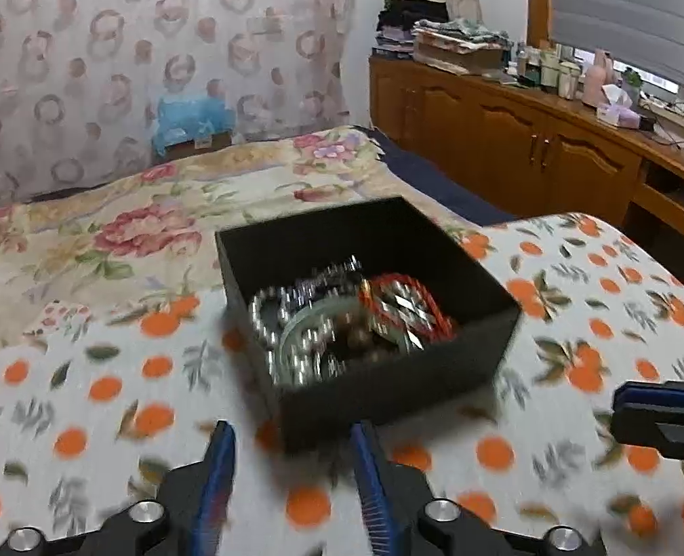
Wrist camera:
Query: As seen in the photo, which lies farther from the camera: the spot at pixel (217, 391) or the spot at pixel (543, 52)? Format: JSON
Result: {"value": "spot at pixel (543, 52)"}
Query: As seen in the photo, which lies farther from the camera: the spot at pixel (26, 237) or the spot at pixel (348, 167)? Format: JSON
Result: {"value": "spot at pixel (348, 167)"}
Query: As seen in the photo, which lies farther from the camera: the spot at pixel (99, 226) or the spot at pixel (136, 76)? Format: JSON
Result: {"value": "spot at pixel (136, 76)"}
